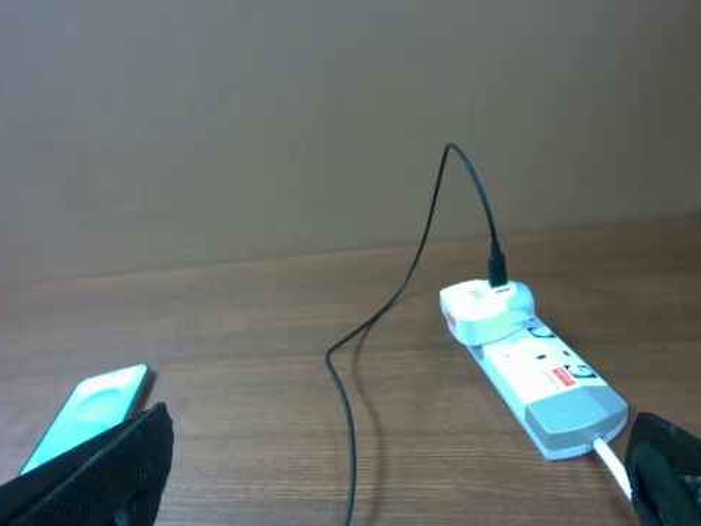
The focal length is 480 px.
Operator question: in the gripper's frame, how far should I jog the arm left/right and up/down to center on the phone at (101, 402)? Shift 10.4in to the left and 8.3in down.
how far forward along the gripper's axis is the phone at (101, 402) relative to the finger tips Around 9.8in forward.
